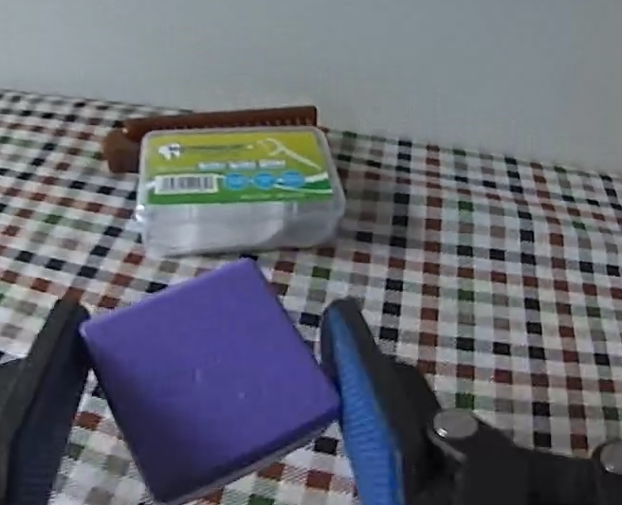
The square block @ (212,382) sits 103 millimeters from the camera.
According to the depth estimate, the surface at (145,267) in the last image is 247 millimeters from the camera.
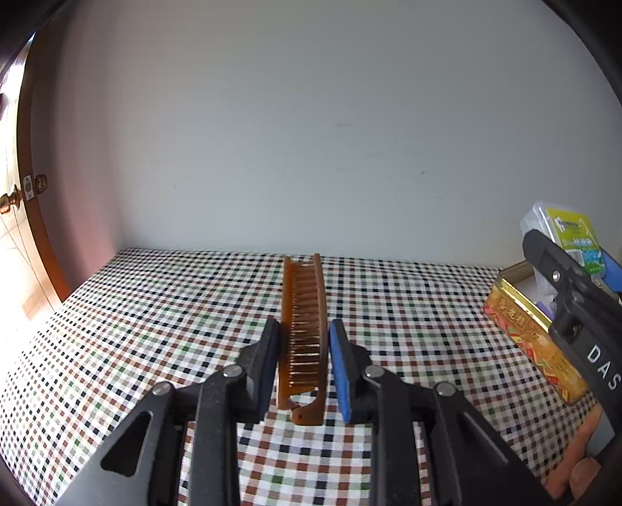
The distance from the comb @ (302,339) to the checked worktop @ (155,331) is 296 millimeters.
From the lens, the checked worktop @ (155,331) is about 301 millimeters away.
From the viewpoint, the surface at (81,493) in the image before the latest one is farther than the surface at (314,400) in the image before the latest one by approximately 73 millimeters.
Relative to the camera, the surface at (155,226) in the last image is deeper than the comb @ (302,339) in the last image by 359 millimeters.
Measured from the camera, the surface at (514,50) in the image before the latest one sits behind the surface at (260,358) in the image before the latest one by 173 millimeters.
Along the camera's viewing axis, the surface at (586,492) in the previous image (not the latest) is 76 millimeters out.
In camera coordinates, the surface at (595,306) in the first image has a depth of 252 millimeters.
